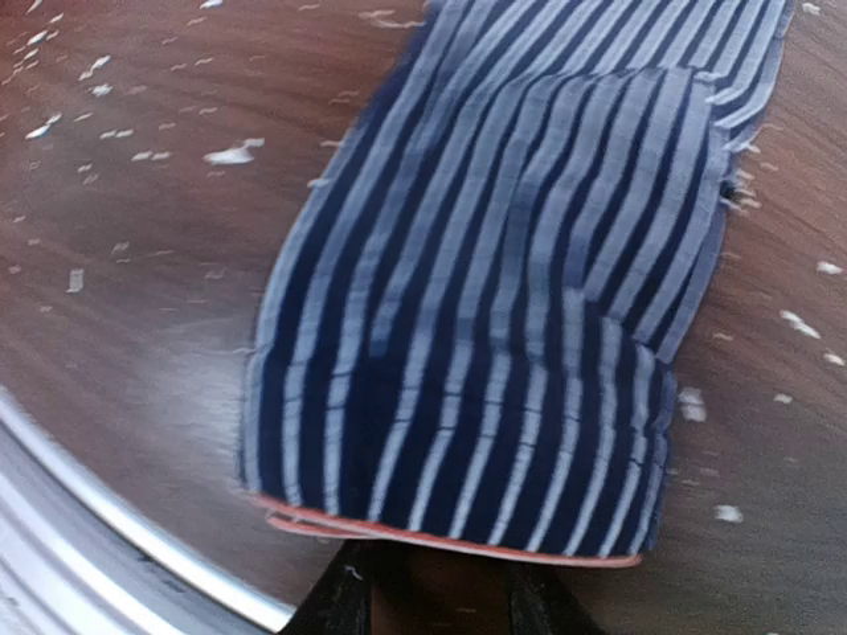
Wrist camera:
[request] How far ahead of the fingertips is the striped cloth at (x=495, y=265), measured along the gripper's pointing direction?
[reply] 3.1 cm or so.
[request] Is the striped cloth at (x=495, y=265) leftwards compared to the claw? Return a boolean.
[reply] False
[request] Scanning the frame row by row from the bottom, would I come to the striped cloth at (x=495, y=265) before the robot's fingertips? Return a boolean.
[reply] False.
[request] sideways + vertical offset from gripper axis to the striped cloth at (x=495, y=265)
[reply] You'd move 1.3 cm to the right and 5.8 cm up.
